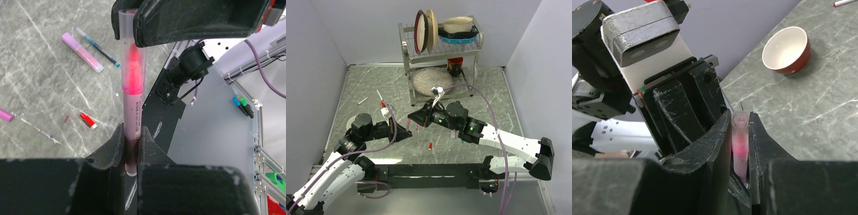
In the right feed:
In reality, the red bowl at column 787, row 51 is 11.6 centimeters wide.
